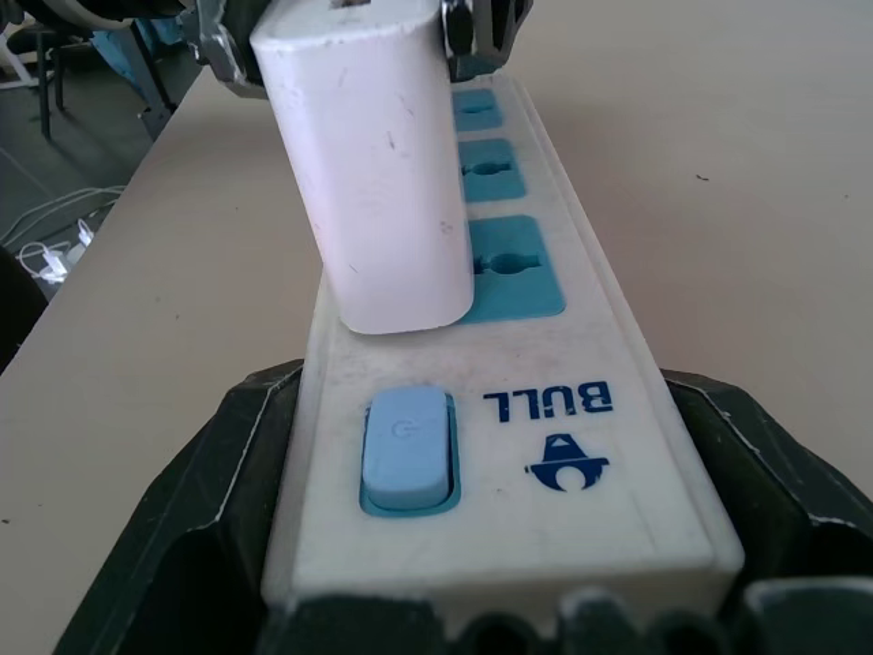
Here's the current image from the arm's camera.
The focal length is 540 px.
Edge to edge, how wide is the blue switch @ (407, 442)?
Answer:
11 mm
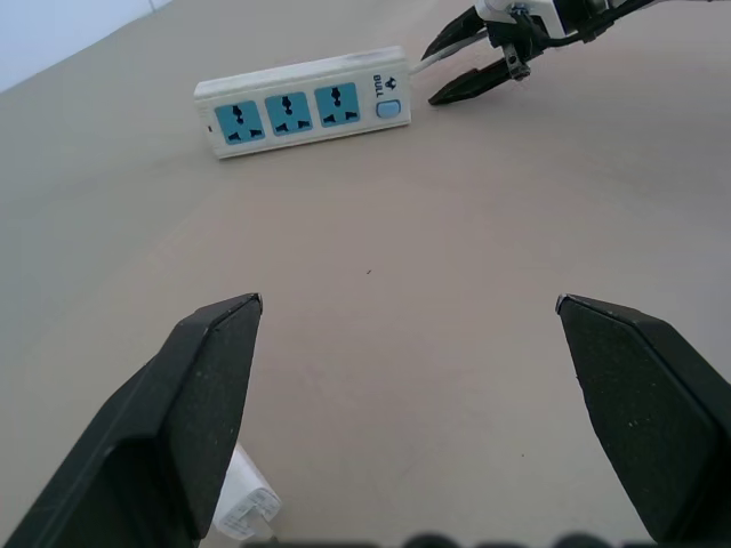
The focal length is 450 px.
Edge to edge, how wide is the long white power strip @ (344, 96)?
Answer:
59 mm
